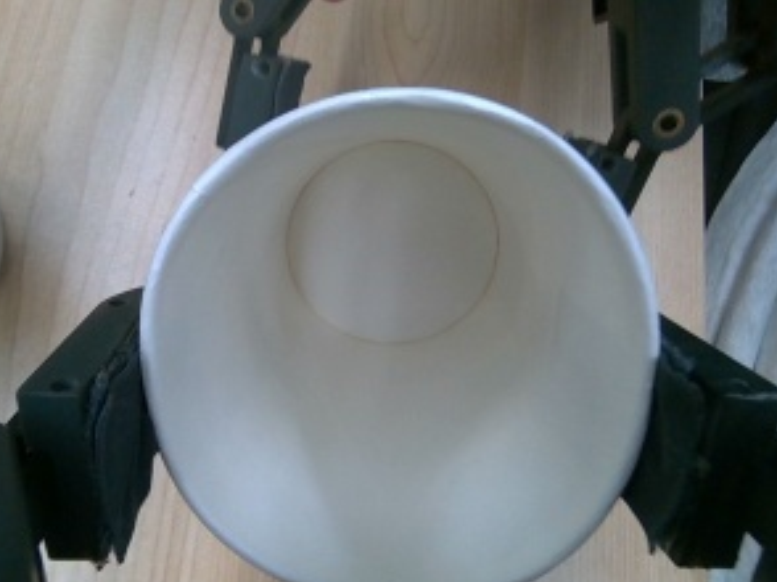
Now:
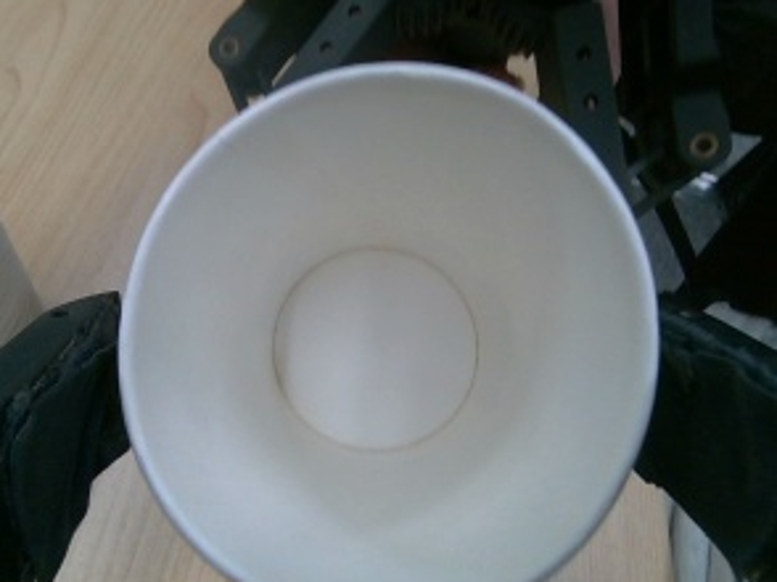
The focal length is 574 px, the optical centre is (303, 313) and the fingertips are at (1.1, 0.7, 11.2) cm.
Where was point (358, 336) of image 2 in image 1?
[377, 242]
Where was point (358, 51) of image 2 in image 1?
out of view
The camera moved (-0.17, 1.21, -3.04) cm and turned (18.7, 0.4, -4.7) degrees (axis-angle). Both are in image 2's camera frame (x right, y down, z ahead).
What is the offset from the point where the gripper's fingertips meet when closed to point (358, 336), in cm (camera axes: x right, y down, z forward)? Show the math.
In image 1: (377, 242)
Lens distortion: small
Corrected for the turn = (377, 242) rotated by (-18.7, -0.4, 4.7) degrees = (372, 437)
Shift in y = 437 - 336 = 101 px
Pixels from centre = 437 - 313 = 124 px
Depth = (focal length * move down - pixels from centre * move ahead) / shift = (574 * 1.21 - 124 * (-3.04)) / 101 = (694.54 - (-376.96)) / 101 = 1071.5 / 101 = 10.6 cm
Right of the camera = (x - centre x) * depth / focal length = (358 - 303) * 10.6 / 574 = 1.0 cm
Down from the camera = (y - centre y) * depth / focal length = (336 - 313) * 10.6 / 574 = 0.4 cm
From the fingertips = (right, down, depth) - fingertips = (1.0, 0.4, 10.6) - (1.1, 0.7, 11.2) = (-0.1, -0.3, -0.6) cm
Between the fingers? yes
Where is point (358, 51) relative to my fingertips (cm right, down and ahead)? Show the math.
In image 1: out of view, so can't triangulate
Depth ~ 12.8 cm
Right of the camera = (x - centre x) * depth / focal length = (358 - 303) * 12.8 / 574 = 1.2 cm
Down from the camera = (y - centre y) * depth / focal length = (51 - 313) * 12.8 / 574 = -5.8 cm
From the fingertips = (right, down, depth) - fingertips = (1.2, -5.8, 12.8) - (1.1, 0.7, 11.2) = (0.1, -6.5, 1.6) cm
Between the fingers? no
